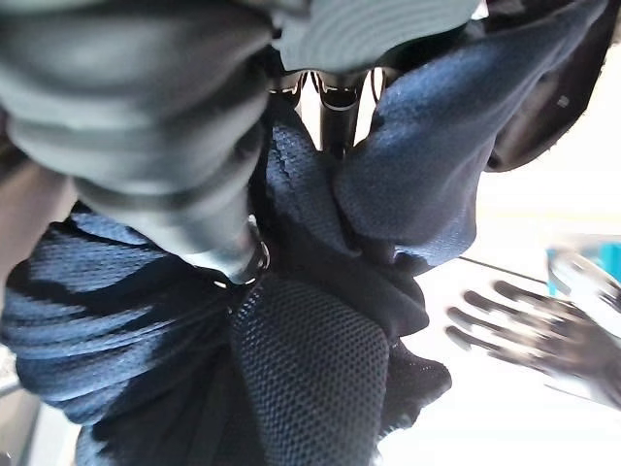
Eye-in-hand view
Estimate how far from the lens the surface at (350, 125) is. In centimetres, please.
11.2 cm

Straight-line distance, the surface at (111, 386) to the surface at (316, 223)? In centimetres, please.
8.0 cm

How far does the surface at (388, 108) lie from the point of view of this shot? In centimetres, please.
7.1 cm

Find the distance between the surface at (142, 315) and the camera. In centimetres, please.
8.8 cm

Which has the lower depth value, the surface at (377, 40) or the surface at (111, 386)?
The surface at (377, 40)

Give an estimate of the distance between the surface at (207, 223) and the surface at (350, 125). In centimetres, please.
6.8 cm

